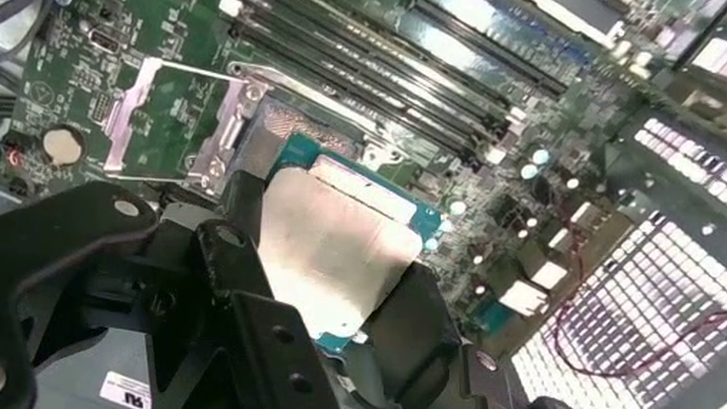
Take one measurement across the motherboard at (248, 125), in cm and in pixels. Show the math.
Physical size: about 32.4 cm
Endpoints: (12, 125), (621, 125)
Apparent size = 621 - 12 = 609 px
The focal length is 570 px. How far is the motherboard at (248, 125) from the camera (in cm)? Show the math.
Distance = focal length * physical size / apparent size = 570 * 32.4 / 609 = 30.3 cm
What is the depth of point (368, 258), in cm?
15.1
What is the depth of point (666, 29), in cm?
26.7
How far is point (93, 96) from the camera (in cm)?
29.5
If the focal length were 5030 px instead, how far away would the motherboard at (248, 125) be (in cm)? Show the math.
Distance = focal length * physical size / apparent size = 5030 * 32.4 / 609 = 267.6 cm
